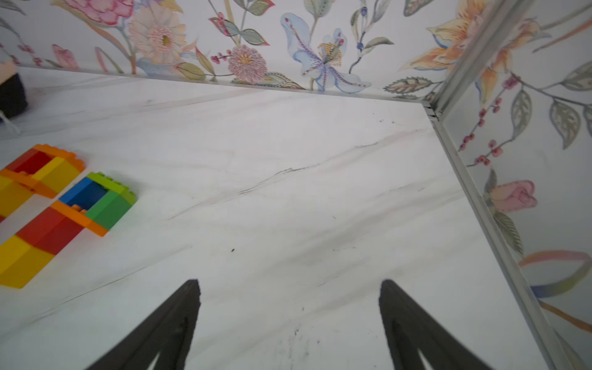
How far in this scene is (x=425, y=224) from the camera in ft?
1.007

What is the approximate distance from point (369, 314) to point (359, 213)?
0.123 m

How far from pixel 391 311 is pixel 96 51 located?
28.58 inches

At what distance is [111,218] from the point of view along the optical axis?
27.8 cm

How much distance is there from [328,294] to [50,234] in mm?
338

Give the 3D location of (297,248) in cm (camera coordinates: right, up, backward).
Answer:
(1.1, -8.9, -27.9)

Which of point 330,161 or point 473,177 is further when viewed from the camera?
point 473,177

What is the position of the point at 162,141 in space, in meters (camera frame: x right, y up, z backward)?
(-0.231, 0.062, -0.378)

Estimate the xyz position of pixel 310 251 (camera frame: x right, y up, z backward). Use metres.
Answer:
(0.028, -0.092, -0.277)

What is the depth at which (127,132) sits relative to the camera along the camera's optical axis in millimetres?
385

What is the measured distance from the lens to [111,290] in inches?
9.45

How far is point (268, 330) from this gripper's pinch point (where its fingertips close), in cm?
17.0

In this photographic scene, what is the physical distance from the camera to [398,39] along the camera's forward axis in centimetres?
42.7

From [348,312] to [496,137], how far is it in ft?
1.391

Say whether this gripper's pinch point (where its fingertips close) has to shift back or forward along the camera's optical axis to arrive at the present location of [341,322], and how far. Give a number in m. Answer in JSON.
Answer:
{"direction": "forward", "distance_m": 0.139}

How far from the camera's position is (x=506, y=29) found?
38.0cm

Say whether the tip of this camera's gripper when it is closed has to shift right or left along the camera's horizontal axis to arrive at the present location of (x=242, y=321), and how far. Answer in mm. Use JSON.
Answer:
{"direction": "left", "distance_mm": 52}

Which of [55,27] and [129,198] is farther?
[55,27]

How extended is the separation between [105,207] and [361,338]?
1.126ft

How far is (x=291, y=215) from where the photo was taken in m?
0.306

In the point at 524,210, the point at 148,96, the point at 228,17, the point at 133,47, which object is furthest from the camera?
the point at 133,47

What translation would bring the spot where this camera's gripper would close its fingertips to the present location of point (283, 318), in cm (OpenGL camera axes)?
(-0.7, -9.8, -13.8)

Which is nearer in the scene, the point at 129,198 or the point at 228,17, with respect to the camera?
the point at 129,198

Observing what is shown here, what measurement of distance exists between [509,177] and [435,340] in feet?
1.485

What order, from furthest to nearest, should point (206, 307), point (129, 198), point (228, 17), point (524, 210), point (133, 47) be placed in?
point (133, 47) > point (228, 17) > point (524, 210) > point (129, 198) > point (206, 307)

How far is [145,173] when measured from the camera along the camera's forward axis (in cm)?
33.6

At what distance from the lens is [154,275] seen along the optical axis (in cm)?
25.1
